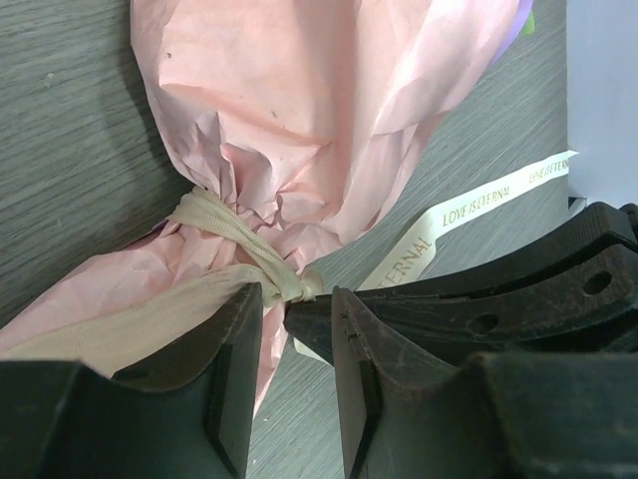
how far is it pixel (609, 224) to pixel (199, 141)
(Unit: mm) 129 millimetres
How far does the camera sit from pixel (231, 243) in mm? 150 millimetres
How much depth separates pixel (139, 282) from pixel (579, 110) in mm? 340 millimetres
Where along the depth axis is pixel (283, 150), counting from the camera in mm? 140 millimetres
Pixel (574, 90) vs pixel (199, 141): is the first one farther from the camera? yes
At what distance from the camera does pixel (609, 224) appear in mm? 129 millimetres
